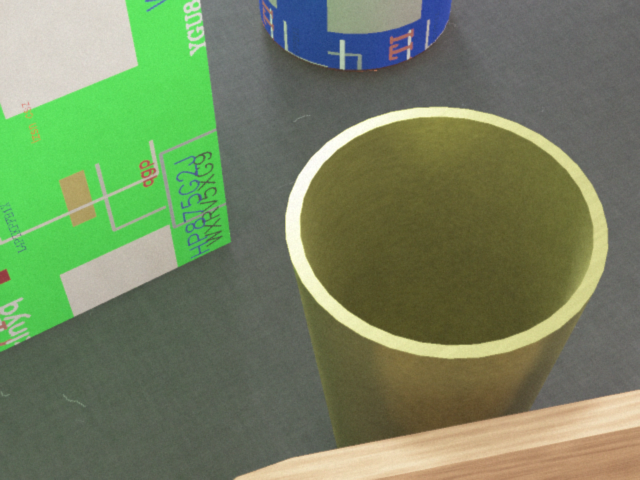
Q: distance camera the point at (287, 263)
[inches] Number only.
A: 13.8
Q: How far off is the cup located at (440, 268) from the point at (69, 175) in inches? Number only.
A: 4.1
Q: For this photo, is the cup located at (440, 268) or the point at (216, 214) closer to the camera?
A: cup located at (440, 268)
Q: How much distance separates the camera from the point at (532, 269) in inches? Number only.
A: 10.7
